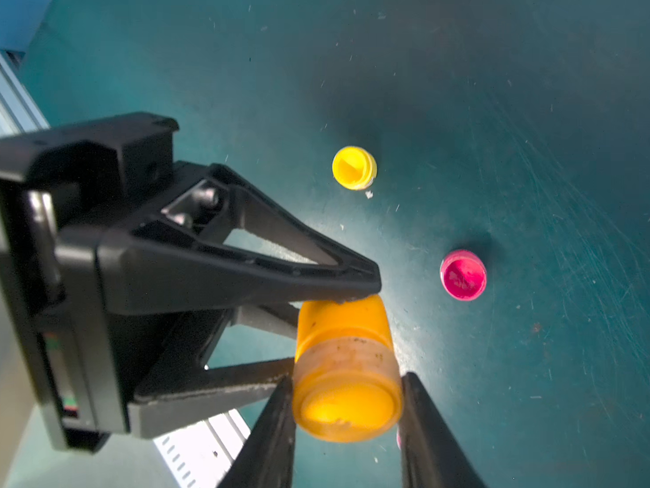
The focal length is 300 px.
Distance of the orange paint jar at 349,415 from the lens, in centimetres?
9
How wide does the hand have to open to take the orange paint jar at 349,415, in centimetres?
3
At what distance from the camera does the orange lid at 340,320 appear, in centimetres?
11
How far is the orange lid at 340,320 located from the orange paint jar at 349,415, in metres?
0.03
